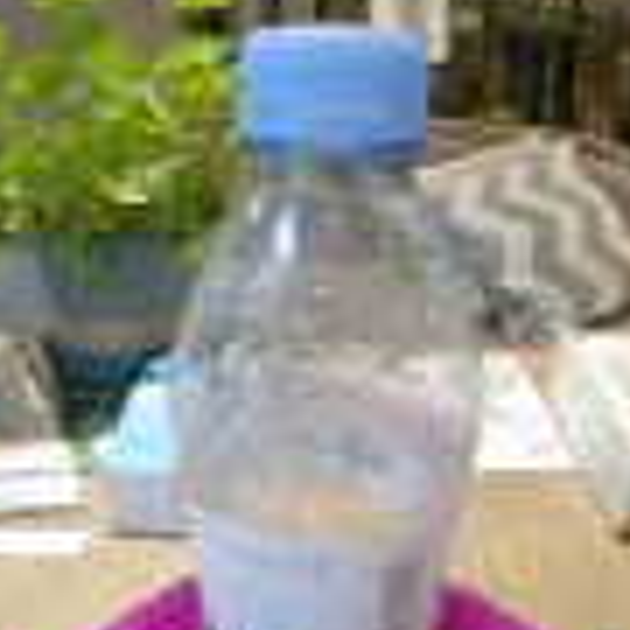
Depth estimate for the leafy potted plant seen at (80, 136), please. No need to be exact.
32 cm
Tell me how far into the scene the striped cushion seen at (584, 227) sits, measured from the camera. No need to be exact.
111 cm
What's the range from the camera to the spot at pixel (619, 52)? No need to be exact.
527 cm
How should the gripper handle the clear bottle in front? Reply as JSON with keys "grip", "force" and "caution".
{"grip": "around the body, kept upright", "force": "light", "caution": "thin plastic can buckle if squeezed hard"}
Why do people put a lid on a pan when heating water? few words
Keeps heat in, boils faster
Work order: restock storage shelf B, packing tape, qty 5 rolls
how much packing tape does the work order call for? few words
5 rolls
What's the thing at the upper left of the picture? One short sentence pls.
It's a leafy green plant in a pot.
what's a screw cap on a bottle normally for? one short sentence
It seals the bottle so the contents don't spill and can be reopened when needed.
